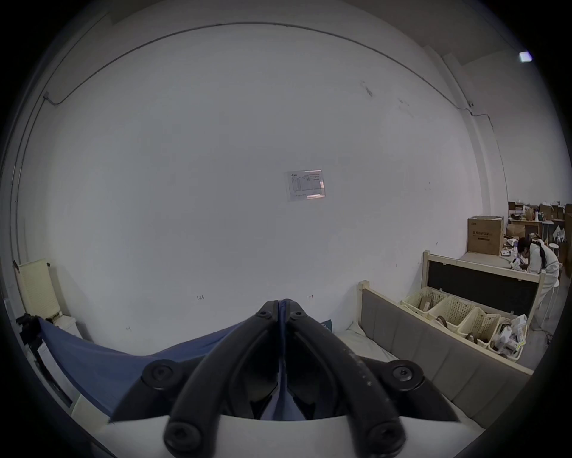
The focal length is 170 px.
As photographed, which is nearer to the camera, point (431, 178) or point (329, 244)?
point (329, 244)

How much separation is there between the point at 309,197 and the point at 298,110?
55.6 centimetres

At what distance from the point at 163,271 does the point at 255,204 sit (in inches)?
24.29

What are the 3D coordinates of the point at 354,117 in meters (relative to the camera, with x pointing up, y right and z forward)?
(0.784, 0.476, 0.961)

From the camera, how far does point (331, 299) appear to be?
0.967 metres

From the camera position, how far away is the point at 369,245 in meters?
1.017

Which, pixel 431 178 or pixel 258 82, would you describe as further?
pixel 431 178

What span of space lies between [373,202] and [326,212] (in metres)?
0.368

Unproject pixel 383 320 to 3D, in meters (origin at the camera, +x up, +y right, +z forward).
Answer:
(-0.476, 0.508, 0.709)

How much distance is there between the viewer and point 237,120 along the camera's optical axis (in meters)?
0.785

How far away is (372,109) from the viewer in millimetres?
1005

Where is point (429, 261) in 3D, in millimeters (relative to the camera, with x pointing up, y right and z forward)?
(-282, 1285, 1150)

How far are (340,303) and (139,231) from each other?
1.259m

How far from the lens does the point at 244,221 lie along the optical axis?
828mm

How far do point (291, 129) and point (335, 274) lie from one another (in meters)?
0.889

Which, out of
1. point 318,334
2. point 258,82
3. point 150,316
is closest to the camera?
point 318,334

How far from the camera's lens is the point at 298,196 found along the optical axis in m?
0.890

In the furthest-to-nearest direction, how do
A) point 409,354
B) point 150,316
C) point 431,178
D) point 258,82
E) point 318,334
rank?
point 431,178
point 258,82
point 150,316
point 409,354
point 318,334

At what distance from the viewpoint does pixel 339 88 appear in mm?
931

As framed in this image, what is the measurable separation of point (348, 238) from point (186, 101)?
50.80 inches

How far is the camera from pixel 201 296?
784mm

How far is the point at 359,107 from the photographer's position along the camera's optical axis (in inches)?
38.30

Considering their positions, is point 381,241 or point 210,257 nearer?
point 210,257
